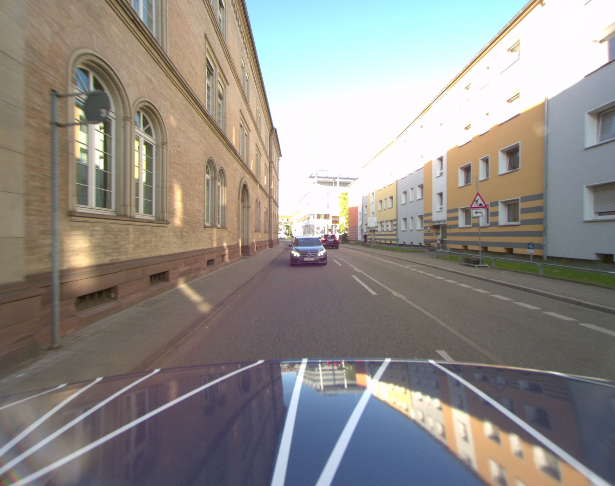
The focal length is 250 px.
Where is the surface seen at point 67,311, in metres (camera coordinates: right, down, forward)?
(-3.56, 1.01, 3.64)

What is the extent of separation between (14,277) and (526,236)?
54.2ft

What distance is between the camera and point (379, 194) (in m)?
32.4

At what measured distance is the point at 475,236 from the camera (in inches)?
603

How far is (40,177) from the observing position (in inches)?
113

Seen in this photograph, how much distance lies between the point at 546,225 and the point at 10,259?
15939 mm

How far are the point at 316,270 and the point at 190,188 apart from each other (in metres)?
6.26

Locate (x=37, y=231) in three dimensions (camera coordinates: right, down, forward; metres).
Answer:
(-3.63, -0.16, 3.26)

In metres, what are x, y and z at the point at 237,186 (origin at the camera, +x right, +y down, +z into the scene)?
(-4.00, -3.20, 13.83)

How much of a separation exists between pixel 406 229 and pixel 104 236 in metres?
25.8

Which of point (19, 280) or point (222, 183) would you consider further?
point (222, 183)

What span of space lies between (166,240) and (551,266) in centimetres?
1266

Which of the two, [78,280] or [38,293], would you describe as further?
[78,280]

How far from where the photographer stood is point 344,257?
17349mm

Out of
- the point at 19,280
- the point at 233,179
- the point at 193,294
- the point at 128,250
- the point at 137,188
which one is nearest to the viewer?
the point at 19,280

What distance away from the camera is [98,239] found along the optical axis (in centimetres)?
427

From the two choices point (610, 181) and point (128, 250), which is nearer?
point (128, 250)

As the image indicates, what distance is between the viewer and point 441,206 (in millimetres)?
19433

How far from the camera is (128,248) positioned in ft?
16.5

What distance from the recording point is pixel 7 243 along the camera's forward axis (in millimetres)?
2601

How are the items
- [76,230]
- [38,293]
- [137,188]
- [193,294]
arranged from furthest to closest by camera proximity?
1. [193,294]
2. [137,188]
3. [76,230]
4. [38,293]

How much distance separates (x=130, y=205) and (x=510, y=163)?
17065 millimetres

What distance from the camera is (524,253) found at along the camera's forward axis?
1199 centimetres
